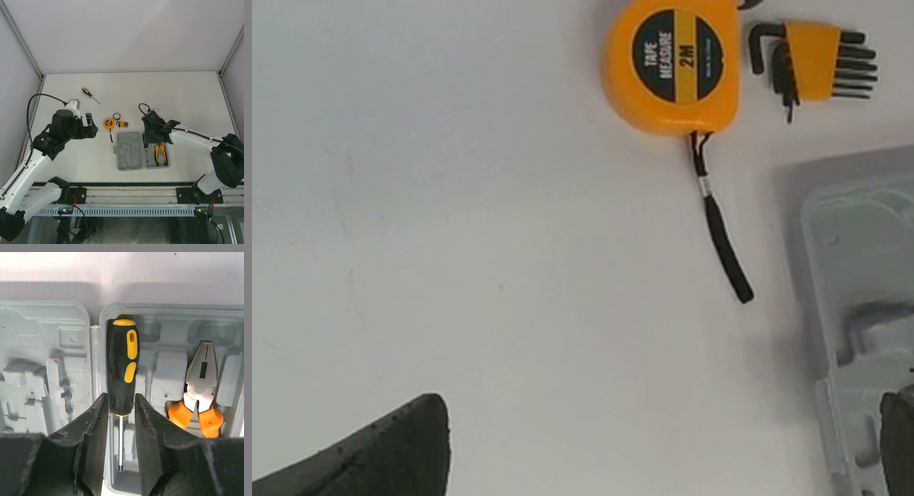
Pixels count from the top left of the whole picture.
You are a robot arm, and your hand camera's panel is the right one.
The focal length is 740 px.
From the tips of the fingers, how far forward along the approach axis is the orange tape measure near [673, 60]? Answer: The orange tape measure near [673, 60] is 20.6 cm ahead.
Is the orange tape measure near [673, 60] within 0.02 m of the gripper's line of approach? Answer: No
